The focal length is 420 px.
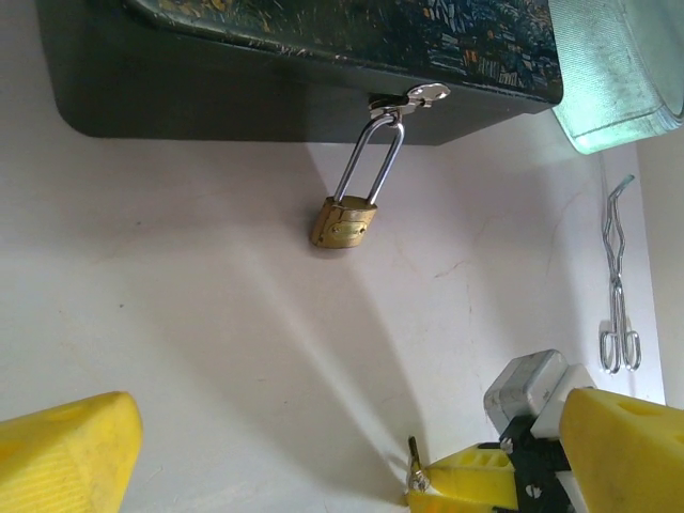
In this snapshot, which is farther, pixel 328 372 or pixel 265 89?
pixel 328 372

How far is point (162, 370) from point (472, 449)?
0.183 m

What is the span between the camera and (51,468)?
6.8cm

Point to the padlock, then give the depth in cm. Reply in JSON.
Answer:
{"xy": [344, 224], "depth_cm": 21.0}

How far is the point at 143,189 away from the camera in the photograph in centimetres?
17.2

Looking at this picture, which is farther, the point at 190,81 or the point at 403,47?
the point at 403,47

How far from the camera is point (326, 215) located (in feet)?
0.676

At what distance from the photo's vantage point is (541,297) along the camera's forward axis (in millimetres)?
375

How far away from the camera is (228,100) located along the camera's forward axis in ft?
0.489

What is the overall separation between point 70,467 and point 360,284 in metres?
0.179

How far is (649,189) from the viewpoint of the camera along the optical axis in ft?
2.118

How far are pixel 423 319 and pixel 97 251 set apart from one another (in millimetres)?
189

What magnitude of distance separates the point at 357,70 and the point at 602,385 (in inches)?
17.74

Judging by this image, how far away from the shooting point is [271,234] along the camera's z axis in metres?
0.207

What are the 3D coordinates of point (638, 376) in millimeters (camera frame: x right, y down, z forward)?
(364, 148, 511)

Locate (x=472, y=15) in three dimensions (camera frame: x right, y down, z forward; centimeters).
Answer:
(5.8, -10.7, 18.6)

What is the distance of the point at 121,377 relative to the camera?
15.9 cm

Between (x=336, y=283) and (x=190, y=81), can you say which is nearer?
(x=190, y=81)
